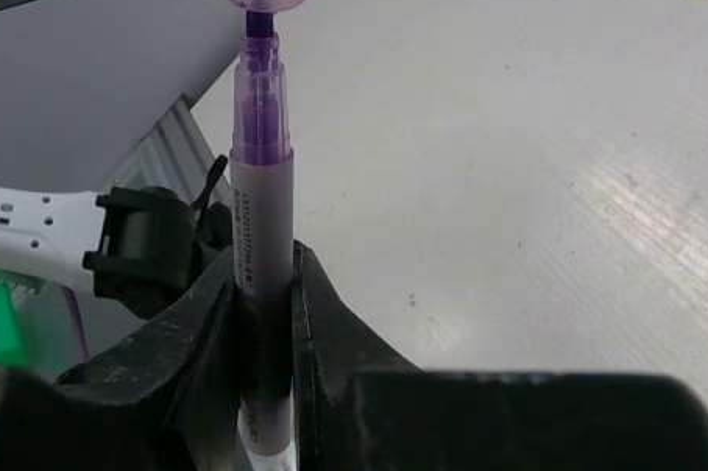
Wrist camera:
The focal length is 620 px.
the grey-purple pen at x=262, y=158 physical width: 1.0 centimetres.
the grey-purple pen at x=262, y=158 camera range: 10.0 centimetres.
